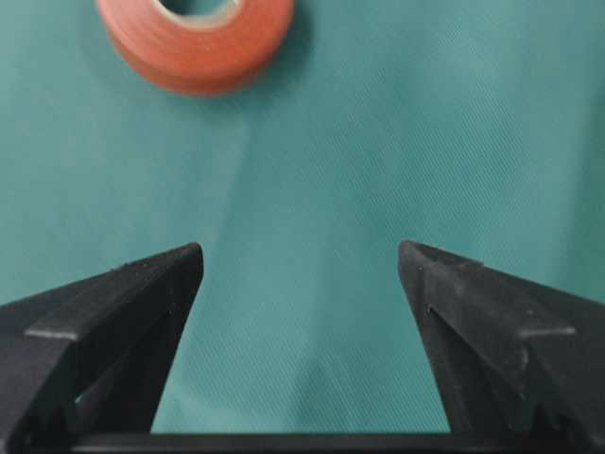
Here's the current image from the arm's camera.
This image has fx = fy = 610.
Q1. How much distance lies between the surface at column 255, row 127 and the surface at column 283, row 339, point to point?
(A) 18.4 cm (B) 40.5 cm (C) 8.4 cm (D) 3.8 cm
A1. (C) 8.4 cm

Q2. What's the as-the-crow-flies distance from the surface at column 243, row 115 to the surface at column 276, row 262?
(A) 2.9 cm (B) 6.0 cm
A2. (B) 6.0 cm

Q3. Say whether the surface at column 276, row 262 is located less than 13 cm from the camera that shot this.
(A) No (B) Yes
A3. (A) No

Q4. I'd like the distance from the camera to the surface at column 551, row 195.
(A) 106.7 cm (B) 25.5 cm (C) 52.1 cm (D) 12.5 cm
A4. (B) 25.5 cm

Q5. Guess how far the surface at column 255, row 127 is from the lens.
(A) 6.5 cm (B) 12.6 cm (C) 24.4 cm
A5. (C) 24.4 cm

